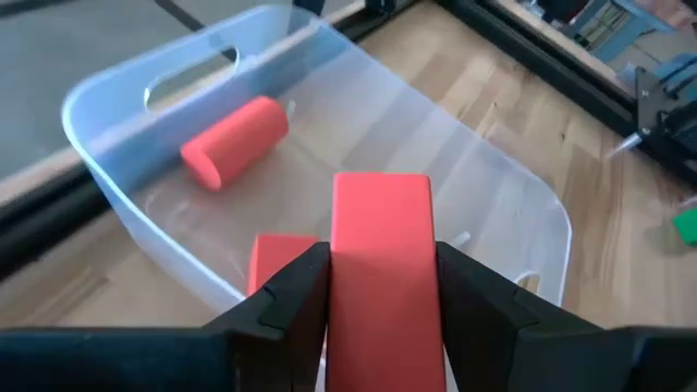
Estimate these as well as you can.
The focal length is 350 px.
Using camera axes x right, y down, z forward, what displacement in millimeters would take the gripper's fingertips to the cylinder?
(-75, -52, 87)
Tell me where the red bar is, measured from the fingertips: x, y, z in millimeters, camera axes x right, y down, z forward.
(-2, -4, -13)
